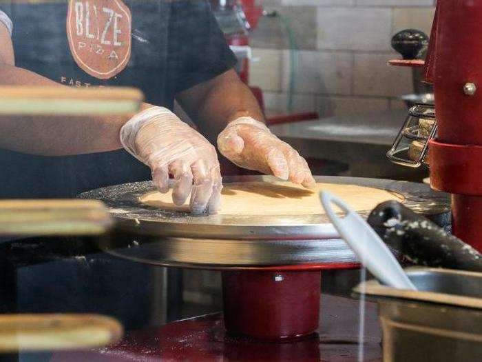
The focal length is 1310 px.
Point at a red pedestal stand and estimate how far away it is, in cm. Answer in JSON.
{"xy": [271, 303], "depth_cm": 140.3}
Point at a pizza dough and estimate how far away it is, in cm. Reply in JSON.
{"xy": [278, 198], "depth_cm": 152.7}
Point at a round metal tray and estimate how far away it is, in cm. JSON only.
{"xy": [250, 223], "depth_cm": 132.1}
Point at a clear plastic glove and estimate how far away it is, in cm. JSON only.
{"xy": [175, 158], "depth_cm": 144.8}
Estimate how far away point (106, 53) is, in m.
1.486
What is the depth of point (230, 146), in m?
1.638
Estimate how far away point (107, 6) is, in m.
1.496
